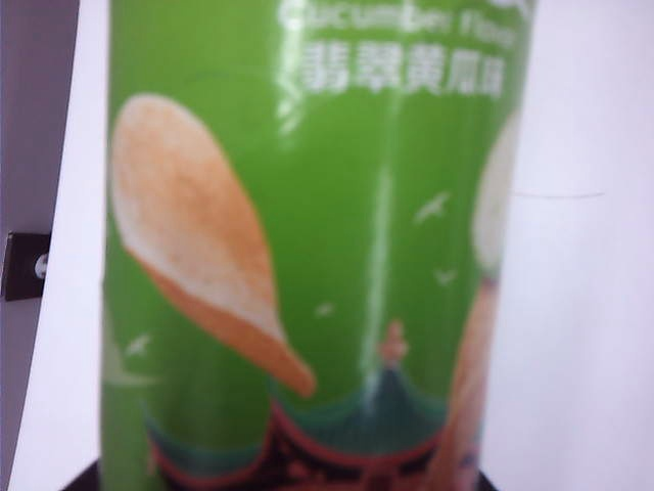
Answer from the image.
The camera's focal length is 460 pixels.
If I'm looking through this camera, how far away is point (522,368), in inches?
Roughly 6.9in from the viewpoint.
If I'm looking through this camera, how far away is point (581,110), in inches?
Roughly 6.7in from the viewpoint.
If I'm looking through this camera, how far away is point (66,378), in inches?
Roughly 9.0in from the viewpoint.
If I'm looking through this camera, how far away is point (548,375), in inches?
Roughly 6.8in from the viewpoint.
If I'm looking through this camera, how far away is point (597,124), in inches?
Roughly 6.7in from the viewpoint.
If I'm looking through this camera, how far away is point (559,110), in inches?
Roughly 6.8in from the viewpoint.
